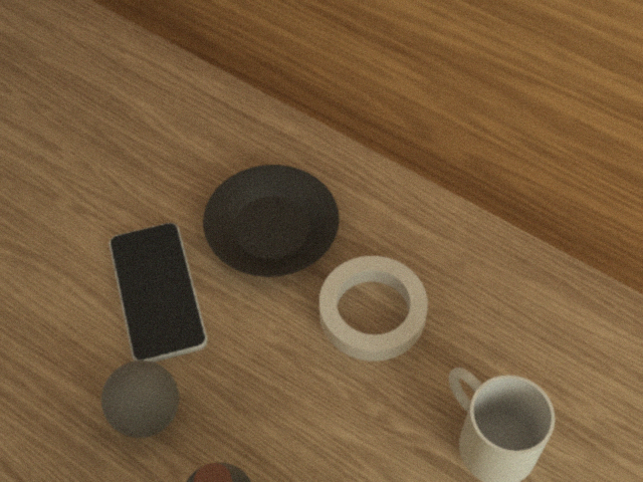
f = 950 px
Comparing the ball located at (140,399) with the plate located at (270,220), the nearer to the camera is the ball.
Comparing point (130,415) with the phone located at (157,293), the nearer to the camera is point (130,415).
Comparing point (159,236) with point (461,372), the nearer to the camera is point (461,372).
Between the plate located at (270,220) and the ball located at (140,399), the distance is 27.3 centimetres.
